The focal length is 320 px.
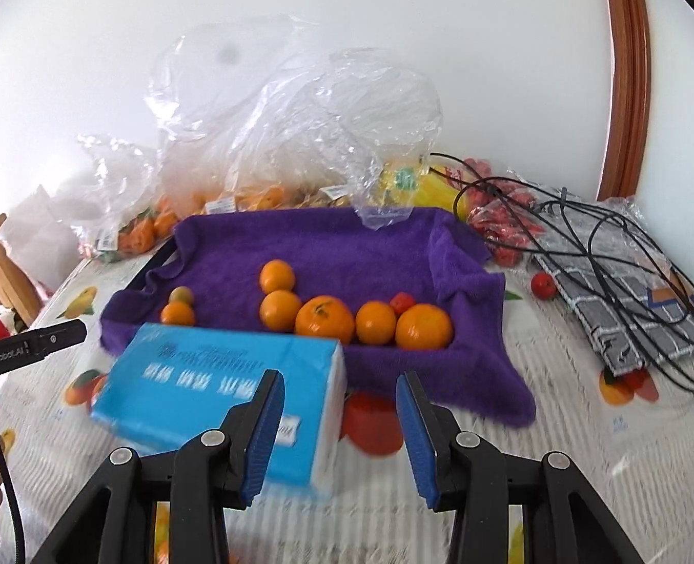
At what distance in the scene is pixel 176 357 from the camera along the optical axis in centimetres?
17.0

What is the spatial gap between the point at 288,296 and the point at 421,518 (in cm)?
18.9

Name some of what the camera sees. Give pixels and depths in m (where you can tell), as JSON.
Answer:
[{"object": "checked cloth", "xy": [642, 329]}, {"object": "blue tissue pack", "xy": [211, 401], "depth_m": 0.146}, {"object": "purple towel", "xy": [334, 253], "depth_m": 0.346}]

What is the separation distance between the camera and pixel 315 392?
0.497 ft

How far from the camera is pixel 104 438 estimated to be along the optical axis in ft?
0.585

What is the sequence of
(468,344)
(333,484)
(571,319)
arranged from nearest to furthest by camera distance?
(333,484)
(468,344)
(571,319)

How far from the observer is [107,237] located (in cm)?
35.8

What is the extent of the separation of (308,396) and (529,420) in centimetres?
15.1

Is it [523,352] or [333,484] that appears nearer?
[333,484]

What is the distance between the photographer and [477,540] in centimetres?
3.9

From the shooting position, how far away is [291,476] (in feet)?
0.395

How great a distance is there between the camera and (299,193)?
0.389 m

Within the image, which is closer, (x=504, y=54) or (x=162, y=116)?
(x=162, y=116)

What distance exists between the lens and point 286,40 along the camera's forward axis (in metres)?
0.275

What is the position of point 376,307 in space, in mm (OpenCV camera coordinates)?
(22, 19, 234)

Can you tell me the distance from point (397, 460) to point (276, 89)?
33.6 centimetres

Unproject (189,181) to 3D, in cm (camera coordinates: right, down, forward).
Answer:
(-20.1, -13.1, 35.7)

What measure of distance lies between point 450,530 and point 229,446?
14.7cm
